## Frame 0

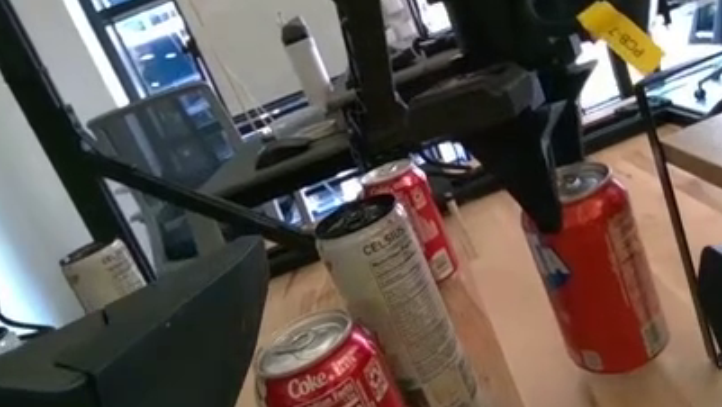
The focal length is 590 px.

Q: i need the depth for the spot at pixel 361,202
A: 37.7 centimetres.
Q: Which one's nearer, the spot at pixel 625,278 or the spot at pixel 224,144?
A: Looks like the spot at pixel 625,278.
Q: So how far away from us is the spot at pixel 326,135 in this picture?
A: The camera is 125.8 centimetres from the spot at pixel 326,135.
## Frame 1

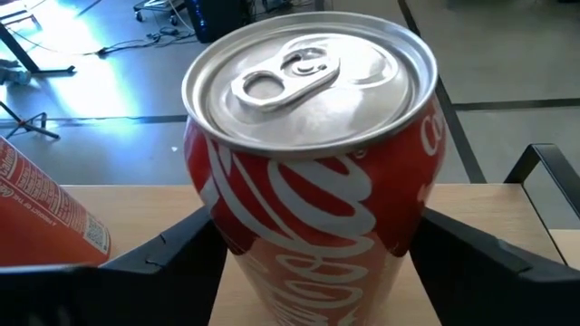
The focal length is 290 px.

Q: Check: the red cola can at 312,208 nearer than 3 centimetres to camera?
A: Nope.
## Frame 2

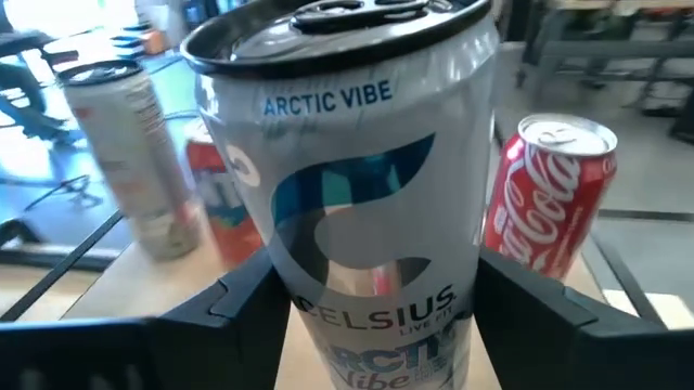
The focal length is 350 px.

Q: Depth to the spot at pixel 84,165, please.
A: That's 252.6 centimetres.
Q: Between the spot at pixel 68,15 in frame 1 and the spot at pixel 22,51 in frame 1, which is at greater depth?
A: the spot at pixel 68,15 in frame 1
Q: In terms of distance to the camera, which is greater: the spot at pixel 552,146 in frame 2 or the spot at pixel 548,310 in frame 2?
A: The spot at pixel 552,146 in frame 2 sits farther back.
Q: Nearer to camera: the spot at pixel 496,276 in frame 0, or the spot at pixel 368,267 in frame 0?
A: The spot at pixel 368,267 in frame 0, by the look of it.
